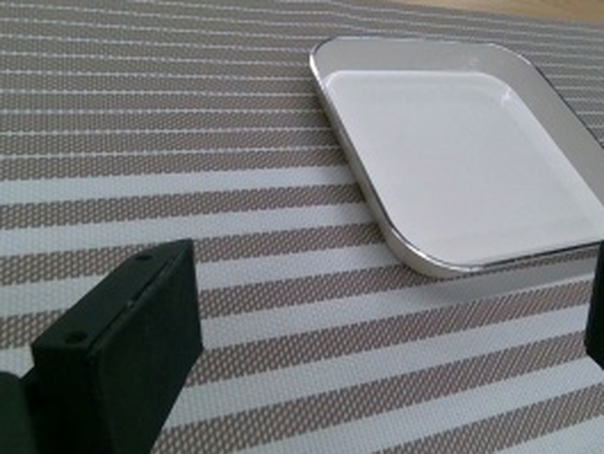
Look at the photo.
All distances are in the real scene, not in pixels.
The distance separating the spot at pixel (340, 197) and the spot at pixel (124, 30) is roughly 0.142 meters.
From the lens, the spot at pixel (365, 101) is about 0.268 meters away.
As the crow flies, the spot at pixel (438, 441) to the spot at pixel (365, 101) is 0.176 meters.
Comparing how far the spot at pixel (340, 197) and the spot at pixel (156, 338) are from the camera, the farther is the spot at pixel (340, 197).
